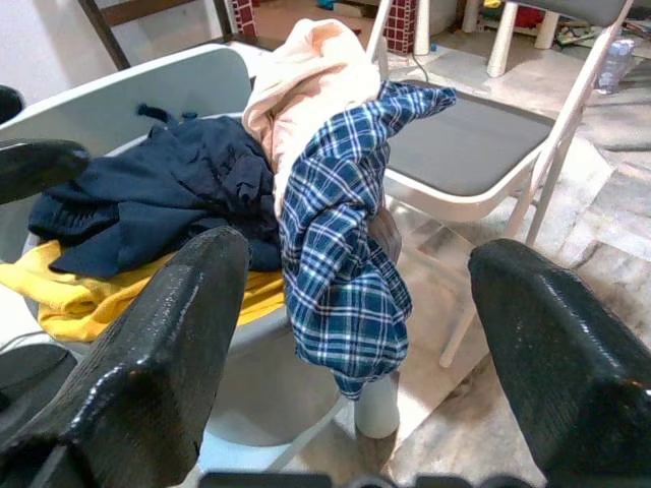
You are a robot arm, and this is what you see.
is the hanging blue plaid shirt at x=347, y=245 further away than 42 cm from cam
No.
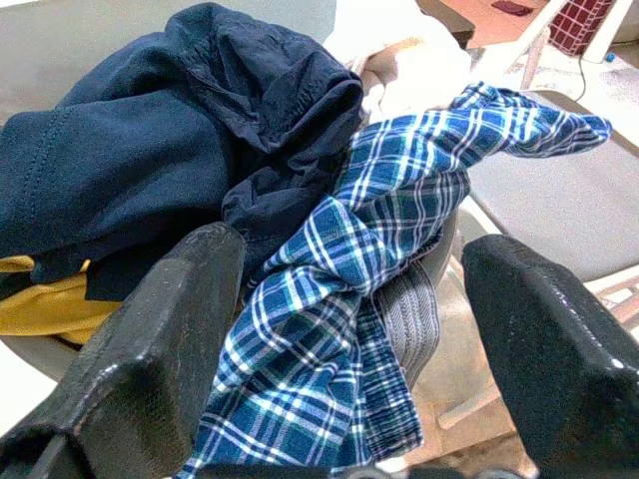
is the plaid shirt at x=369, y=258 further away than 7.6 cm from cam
Yes.
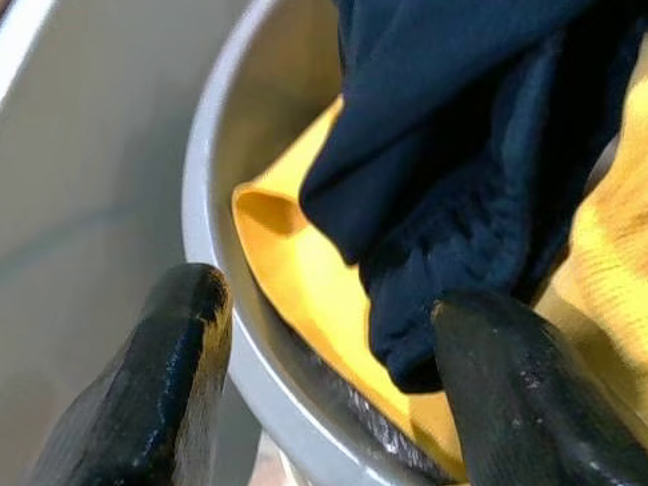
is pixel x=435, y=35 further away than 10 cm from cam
Yes.
